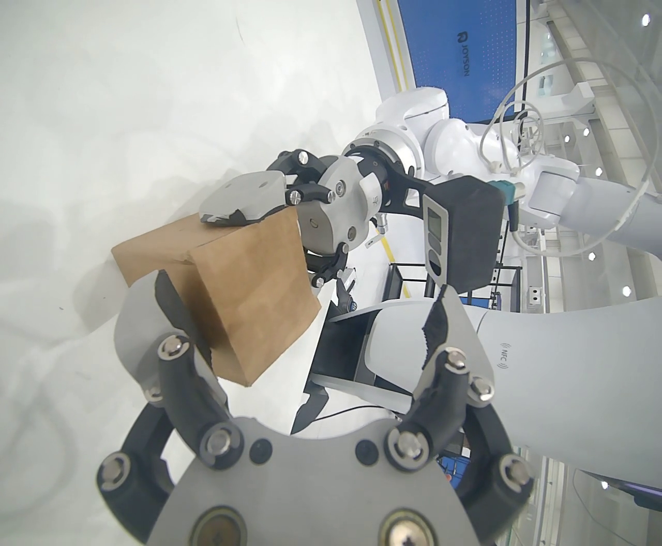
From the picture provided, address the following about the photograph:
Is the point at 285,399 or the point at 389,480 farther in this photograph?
the point at 285,399

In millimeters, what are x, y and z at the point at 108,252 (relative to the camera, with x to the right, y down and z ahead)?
(-120, -14, 138)

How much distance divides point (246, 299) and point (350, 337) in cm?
63.5

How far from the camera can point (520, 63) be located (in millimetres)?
2021

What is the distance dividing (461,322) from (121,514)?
0.121 m

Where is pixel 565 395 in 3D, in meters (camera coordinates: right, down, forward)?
(0.313, 0.149, 0.287)

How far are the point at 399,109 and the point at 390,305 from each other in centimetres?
40.4

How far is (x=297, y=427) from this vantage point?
76.9cm

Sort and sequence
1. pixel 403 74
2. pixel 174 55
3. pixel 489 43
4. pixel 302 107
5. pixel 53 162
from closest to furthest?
pixel 53 162, pixel 174 55, pixel 302 107, pixel 489 43, pixel 403 74

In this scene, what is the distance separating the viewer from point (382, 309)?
54.2 cm

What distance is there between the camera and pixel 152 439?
71 millimetres

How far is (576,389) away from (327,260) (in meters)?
0.359

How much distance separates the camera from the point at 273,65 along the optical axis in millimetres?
245

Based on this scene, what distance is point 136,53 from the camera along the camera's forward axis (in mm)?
140

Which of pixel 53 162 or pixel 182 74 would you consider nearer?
pixel 53 162

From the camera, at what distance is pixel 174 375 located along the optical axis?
0.216 ft

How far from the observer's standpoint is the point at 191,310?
4.62 inches

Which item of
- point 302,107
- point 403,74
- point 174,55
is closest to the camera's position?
point 174,55

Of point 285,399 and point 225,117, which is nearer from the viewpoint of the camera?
point 225,117

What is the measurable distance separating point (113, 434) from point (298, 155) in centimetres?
20.8

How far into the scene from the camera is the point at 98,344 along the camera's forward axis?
13.6 centimetres

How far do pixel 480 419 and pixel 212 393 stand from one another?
8.2 centimetres

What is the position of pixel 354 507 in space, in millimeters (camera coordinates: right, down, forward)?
(8, 46, 47)
